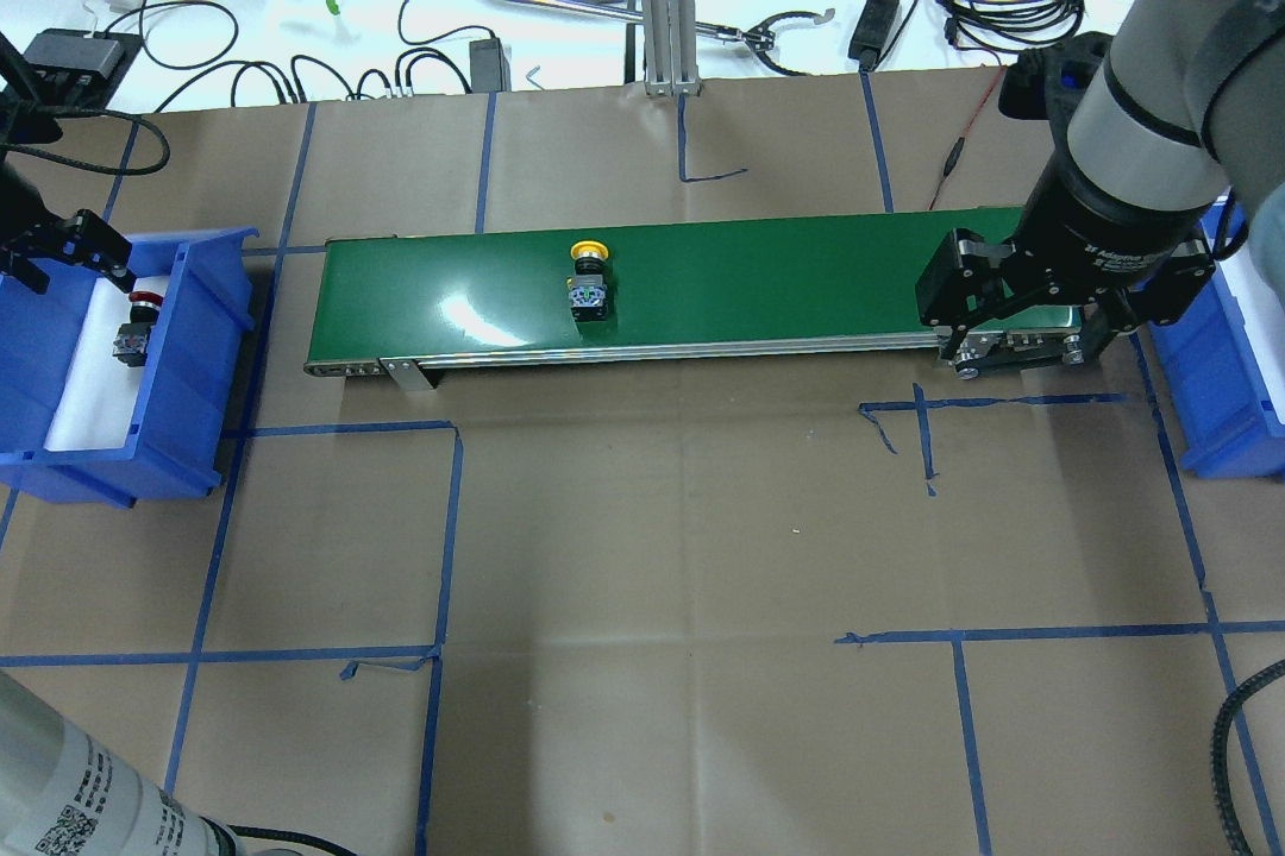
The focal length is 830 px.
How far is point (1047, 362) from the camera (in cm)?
85.4
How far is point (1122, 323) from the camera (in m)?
0.499
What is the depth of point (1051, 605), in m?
0.783
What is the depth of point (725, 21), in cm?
121.7
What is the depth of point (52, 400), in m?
0.886
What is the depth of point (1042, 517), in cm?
82.2
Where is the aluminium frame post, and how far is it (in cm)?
(670, 29), 97.8 cm
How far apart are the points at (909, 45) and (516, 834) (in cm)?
112.5
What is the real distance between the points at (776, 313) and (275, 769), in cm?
64.6
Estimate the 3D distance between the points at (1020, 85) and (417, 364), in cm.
63.5
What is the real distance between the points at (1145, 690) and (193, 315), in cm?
98.0
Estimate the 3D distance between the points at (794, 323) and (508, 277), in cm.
30.9
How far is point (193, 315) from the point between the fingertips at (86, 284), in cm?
10.6
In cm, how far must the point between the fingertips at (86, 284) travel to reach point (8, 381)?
12.5
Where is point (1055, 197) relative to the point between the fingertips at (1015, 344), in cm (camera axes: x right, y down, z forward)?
-3.9, -5.7, -14.0
